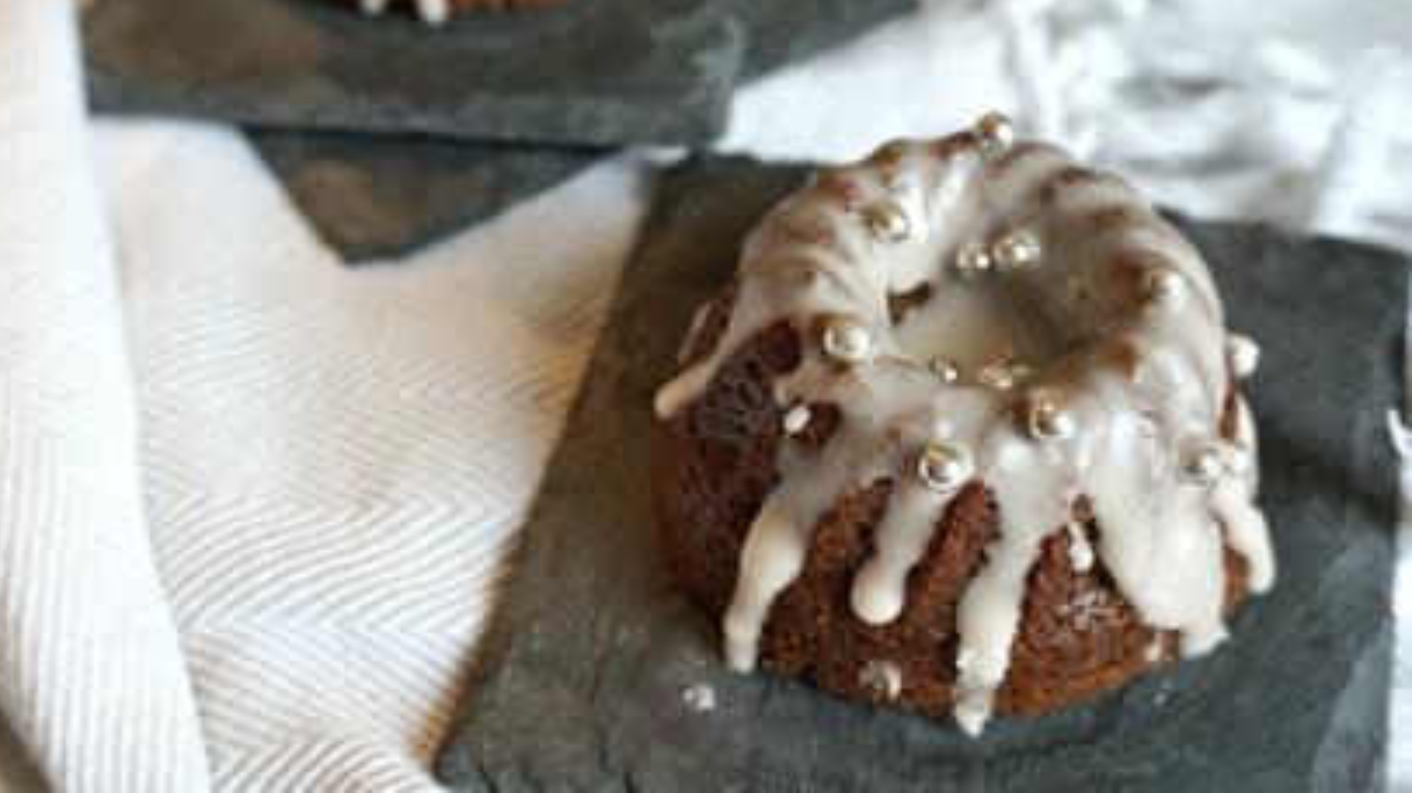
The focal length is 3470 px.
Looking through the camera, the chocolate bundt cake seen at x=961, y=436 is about 0.566 meters away.
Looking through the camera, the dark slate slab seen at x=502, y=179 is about 0.706 meters away.
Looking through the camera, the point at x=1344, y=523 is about 0.623 meters away.
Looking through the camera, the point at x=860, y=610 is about 0.577 meters away.
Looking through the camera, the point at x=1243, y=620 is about 0.609 meters away.
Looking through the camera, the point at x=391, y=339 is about 0.675 meters away.
